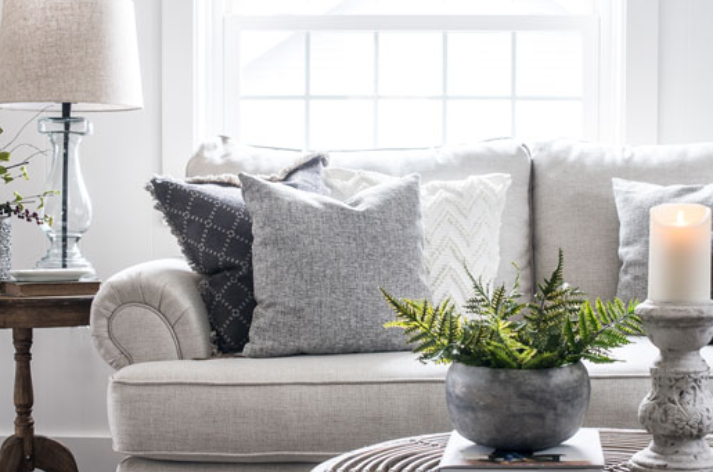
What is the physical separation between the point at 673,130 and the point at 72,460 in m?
2.08

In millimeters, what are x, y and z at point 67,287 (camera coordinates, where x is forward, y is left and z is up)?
(2455, 715, -127)

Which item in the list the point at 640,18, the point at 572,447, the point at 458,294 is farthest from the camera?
the point at 640,18

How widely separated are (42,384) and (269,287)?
1.35 meters

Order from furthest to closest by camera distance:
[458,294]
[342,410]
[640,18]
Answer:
[640,18] > [458,294] > [342,410]

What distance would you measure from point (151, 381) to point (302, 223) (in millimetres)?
488

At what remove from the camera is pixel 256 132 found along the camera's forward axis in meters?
3.37

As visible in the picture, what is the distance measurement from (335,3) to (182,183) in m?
1.26

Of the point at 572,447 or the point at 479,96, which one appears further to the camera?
the point at 479,96

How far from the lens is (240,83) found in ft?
11.1

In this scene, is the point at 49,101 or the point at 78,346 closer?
the point at 49,101

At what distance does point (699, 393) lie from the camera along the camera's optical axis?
3.96 ft

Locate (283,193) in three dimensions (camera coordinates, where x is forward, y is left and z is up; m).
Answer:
(2.25, 0.17, 0.10)

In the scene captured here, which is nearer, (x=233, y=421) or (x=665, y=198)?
(x=233, y=421)

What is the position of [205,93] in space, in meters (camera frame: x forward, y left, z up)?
(3.29, 0.50, 0.47)

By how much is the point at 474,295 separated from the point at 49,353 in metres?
1.53

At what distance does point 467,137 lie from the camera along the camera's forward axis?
3330 millimetres

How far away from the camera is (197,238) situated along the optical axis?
230 centimetres

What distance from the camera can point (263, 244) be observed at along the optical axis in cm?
221

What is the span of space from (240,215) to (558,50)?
1.50m

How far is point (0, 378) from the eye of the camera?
126 inches

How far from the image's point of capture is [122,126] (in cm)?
318

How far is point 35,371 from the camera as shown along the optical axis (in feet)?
10.5
